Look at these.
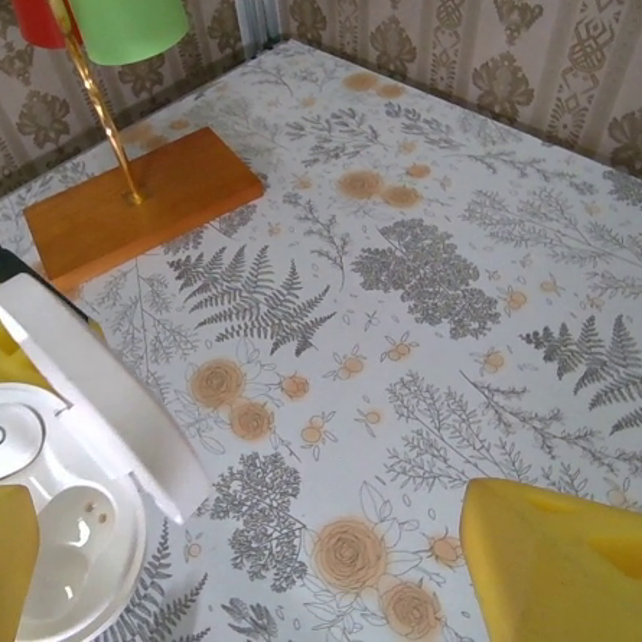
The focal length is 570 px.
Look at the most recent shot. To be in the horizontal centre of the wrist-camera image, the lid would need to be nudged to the right.
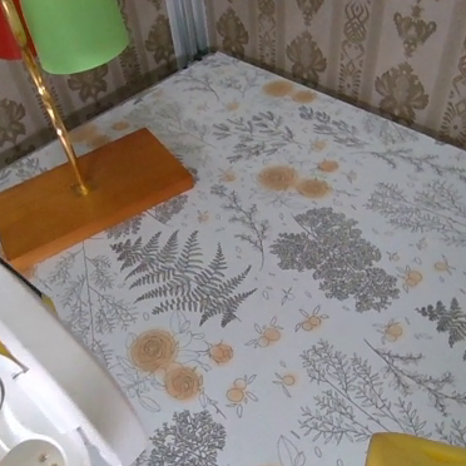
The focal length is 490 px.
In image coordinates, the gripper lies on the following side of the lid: right.
